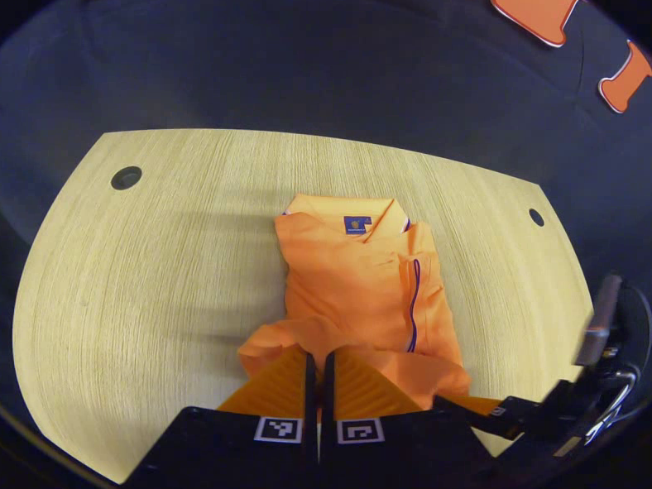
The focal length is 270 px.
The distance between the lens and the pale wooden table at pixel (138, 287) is 10.0 inches.
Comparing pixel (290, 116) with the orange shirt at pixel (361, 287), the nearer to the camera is the orange shirt at pixel (361, 287).
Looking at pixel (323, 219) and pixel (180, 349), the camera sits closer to pixel (180, 349).
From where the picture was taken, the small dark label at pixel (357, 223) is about 14.1 inches away.
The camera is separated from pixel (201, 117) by 14.9 inches.
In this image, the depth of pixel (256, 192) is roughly 14.4 inches.
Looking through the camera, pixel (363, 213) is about 14.5 inches away.
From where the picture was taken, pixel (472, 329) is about 11.7 inches away.
